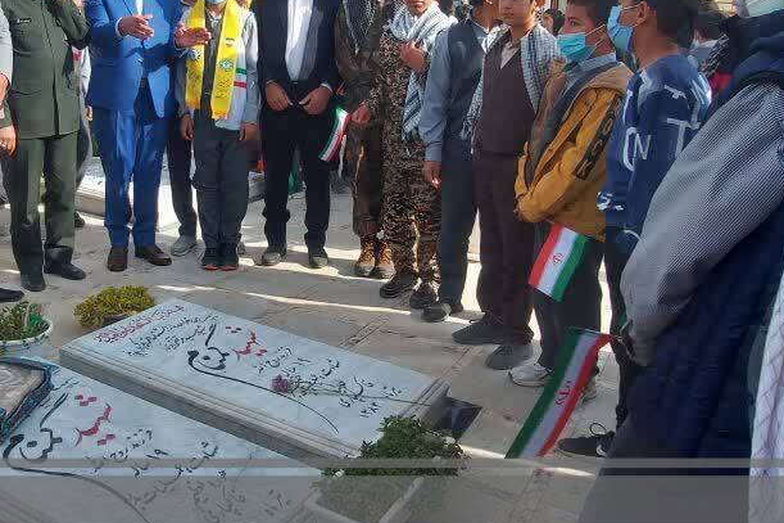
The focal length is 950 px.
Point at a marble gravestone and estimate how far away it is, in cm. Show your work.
Location: (255, 378)
Edges: (72, 342), (436, 414)
Apparent span = sqrt((436 - 72)^2 + (414 - 342)^2) = 371 px
Physical span ≈ 121.2 cm
Depth = focal length * physical span / apparent span = 950 * 121.2 / 371 = 310.4 cm
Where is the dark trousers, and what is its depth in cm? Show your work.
Location: (619, 324)
Edges: (611, 229), (625, 420)
Apparent span = sqrt((625 - 611)^2 + (420 - 229)^2) = 192 px
Physical span ≈ 55.7 cm
Depth = focal length * physical span / apparent span = 950 * 55.7 / 192 = 275.6 cm
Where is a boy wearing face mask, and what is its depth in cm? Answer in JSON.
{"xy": [752, 165], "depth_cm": 163.4}
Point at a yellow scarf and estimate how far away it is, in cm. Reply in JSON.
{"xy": [221, 58], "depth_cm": 455.4}
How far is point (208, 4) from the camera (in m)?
4.799
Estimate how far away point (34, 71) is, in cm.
417.4
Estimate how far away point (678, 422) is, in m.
1.660
